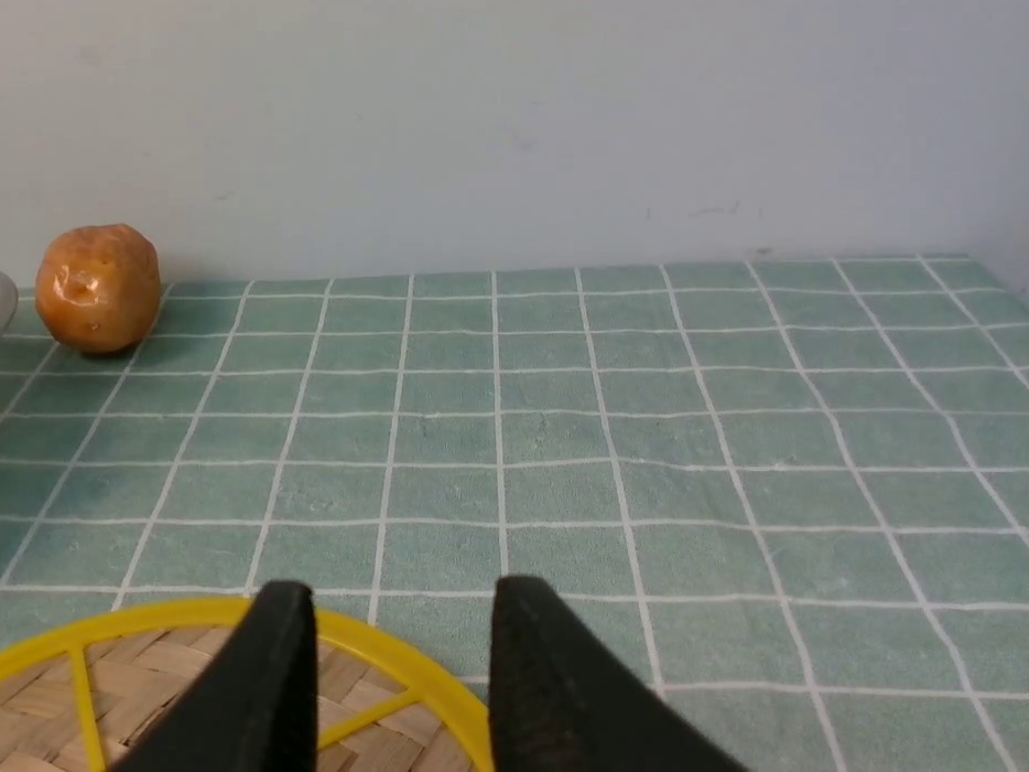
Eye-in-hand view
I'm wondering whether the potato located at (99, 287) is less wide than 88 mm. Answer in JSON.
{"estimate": true}

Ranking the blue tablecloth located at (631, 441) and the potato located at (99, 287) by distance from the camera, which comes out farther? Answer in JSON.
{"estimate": "potato"}

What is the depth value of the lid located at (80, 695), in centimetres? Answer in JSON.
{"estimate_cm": 29.4}

